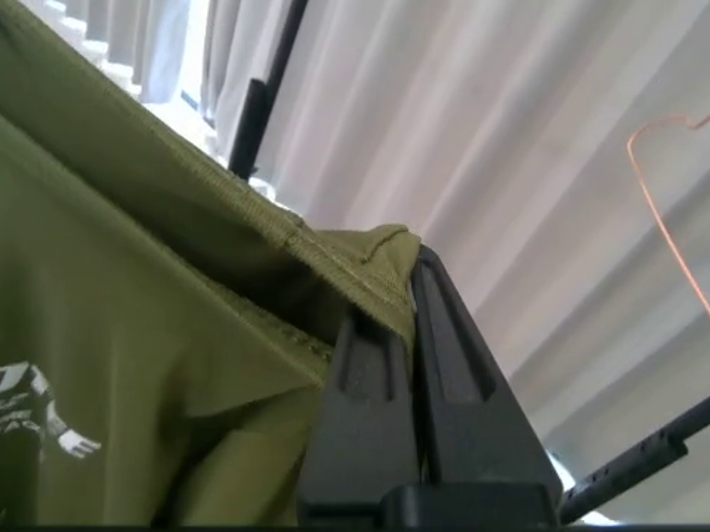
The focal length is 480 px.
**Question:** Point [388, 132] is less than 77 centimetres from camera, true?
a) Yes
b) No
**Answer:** b)

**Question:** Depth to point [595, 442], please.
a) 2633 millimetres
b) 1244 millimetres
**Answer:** b)

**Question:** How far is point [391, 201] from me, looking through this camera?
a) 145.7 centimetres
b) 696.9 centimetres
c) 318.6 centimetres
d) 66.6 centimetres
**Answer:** a)

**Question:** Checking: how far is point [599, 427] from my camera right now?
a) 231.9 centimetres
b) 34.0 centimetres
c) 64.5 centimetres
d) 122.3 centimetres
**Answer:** d)

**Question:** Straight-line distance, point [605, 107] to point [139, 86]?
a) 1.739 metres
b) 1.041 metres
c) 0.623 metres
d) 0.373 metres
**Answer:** a)

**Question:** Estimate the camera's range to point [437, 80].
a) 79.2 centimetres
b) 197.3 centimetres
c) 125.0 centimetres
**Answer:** c)

